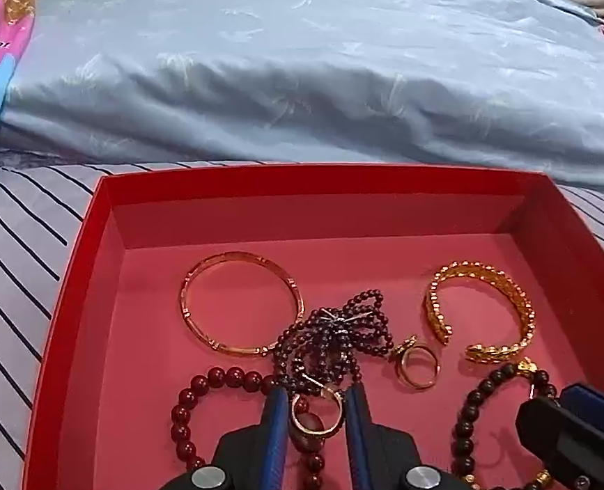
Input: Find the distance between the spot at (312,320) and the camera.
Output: 18.5 centimeters
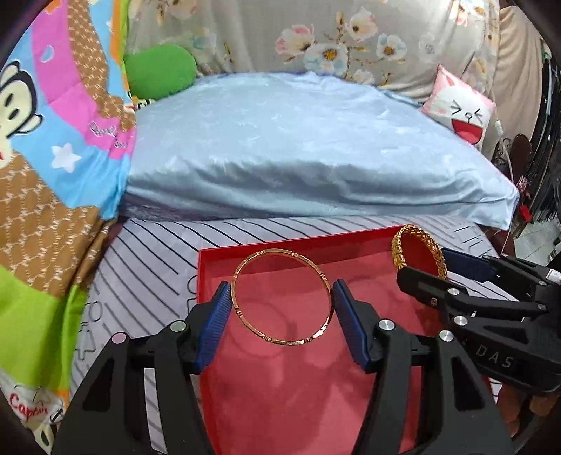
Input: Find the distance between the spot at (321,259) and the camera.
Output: 23.0 centimeters
